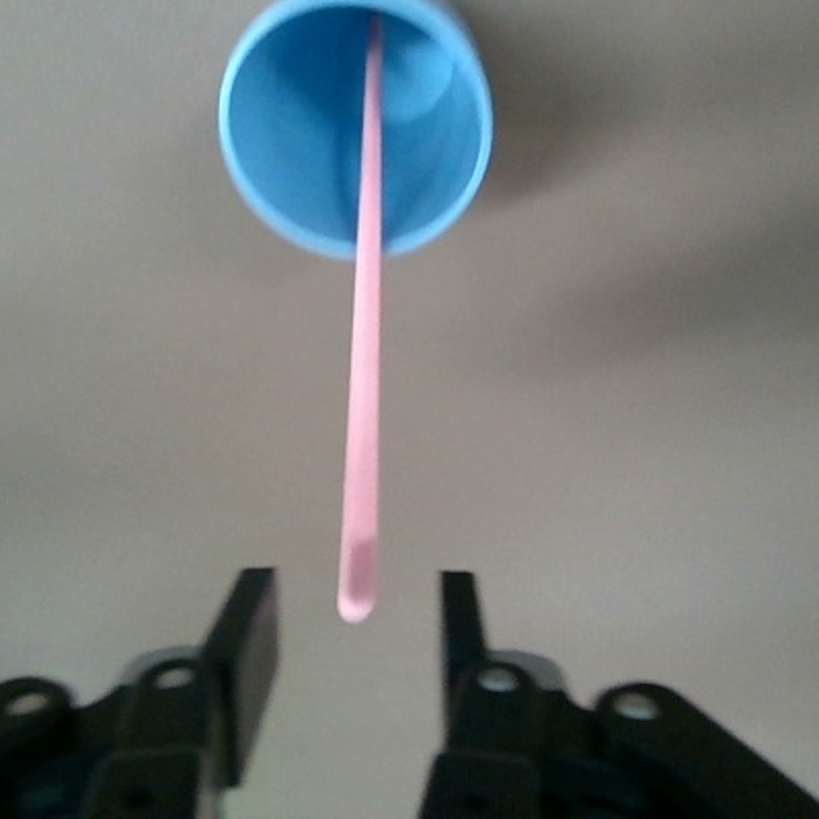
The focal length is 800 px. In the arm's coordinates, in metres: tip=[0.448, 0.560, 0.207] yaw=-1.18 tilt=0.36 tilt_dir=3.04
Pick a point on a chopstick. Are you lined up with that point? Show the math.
Chopstick: at (362, 327)
Spot straight below the gripper: (465, 270)
Offset right in the image ≈ -0.013 m
Offset up in the image ≈ 0.038 m, ignoring height (the point only appears below the landing spot because of the viewpoint)
Image right, in the arm's axes = (cos(yaw), sin(yaw)) = (cos(-1.18), sin(-1.18)) = (0.381, -0.925)
Image up, in the arm's axes = (-sin(yaw), cos(yaw)) = (0.925, 0.381)
Move = offset right × image right + offset up × image up = -0.013 × (0.381, -0.925) + 0.038 × (0.925, 0.381) = (0.030, 0.027) m
Target = tip + move = (0.448, 0.560) + (0.030, 0.027) = (0.478, 0.587) m
Length of the move = √(0.030² + 0.027²) = 0.040 m
Lined up (within 0.02 m)? 0.040 ≥ 0.02, so no
